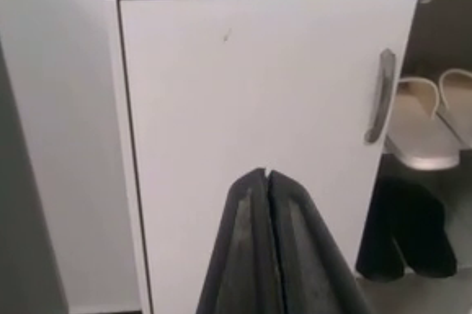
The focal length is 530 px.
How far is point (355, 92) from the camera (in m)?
0.565
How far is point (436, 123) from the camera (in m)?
0.683
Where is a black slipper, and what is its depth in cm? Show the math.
Location: (415, 206)
Edges: (392, 233), (444, 220)
Apparent size = √((444 − 392)² + (233 − 220)²) = 54 px
Real size ≈ 8.8 cm
Distance = focal length × real size ÷ apparent size = 530 × 8.8 ÷ 54 = 86.4 cm
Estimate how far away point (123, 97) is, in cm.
52.9
